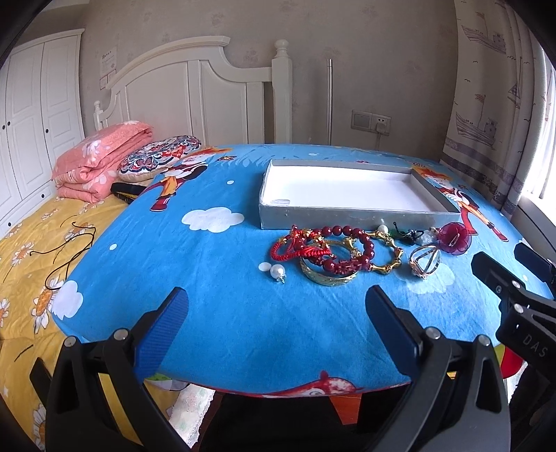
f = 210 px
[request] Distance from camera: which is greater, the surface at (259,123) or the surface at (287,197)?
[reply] surface at (259,123)
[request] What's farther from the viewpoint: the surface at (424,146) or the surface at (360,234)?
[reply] surface at (424,146)
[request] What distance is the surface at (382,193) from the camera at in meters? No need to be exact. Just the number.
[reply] 0.33
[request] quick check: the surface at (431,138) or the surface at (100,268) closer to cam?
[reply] surface at (100,268)
